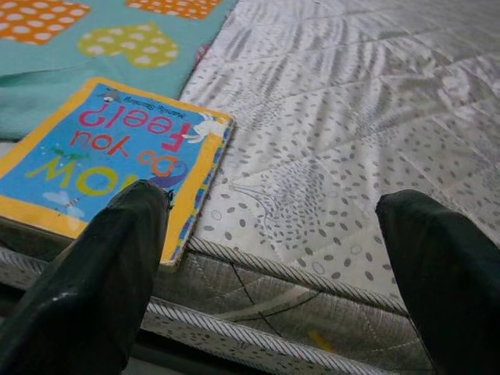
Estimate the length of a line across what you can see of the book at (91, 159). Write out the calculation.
Actual span ≈ 17.0 cm
Opposite edges: (22, 139), (207, 193)
Span in pixels = √((207 - 22)² + (193 - 139)²) = 193 px
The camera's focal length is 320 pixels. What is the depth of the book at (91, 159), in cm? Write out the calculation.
Distance from the camera = focal length · actual span / span in pixels = 320 · 17.0 / 193 = 28.2 cm
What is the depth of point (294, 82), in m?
0.432
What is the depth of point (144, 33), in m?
0.456
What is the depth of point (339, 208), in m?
0.304
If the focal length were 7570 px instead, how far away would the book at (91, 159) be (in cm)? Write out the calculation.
Distance from the camera = focal length · actual span / span in pixels = 7570 · 17.0 / 193 = 666.8 cm
